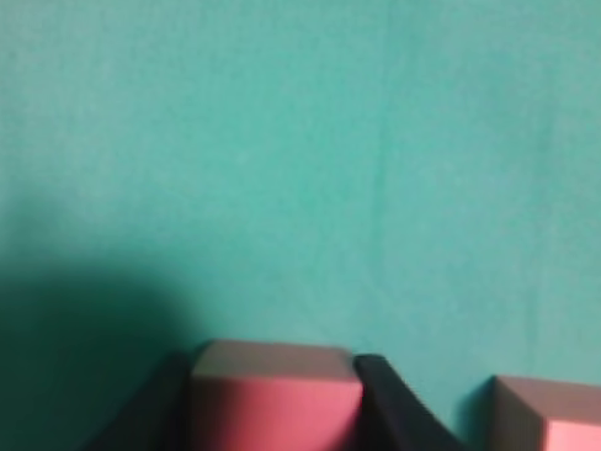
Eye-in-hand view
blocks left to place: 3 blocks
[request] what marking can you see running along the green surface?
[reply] faint darker lines
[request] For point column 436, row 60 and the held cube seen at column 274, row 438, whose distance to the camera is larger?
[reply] point column 436, row 60
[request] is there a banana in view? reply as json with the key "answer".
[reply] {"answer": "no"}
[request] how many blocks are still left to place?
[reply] 3 blocks
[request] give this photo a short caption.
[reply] gripper over a green surface with reddish blocks
